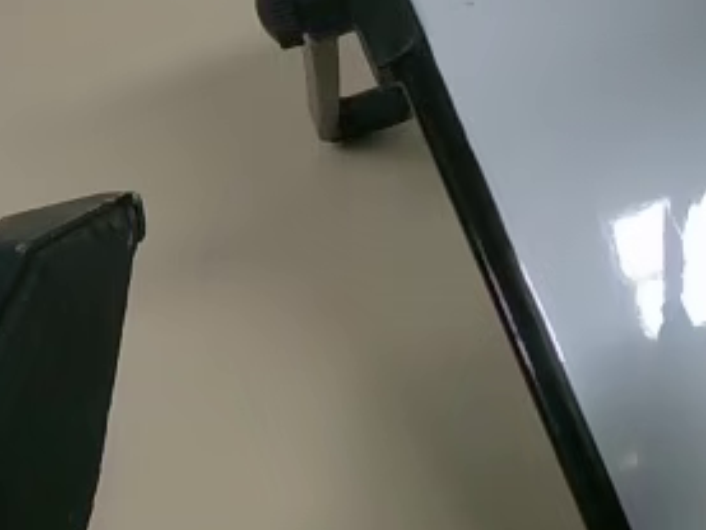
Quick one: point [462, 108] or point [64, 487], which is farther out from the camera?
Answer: point [462, 108]
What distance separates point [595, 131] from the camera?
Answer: 13.3 centimeters
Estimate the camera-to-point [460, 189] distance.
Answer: 13.2 centimeters
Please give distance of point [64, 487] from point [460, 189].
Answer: 6.8 centimeters
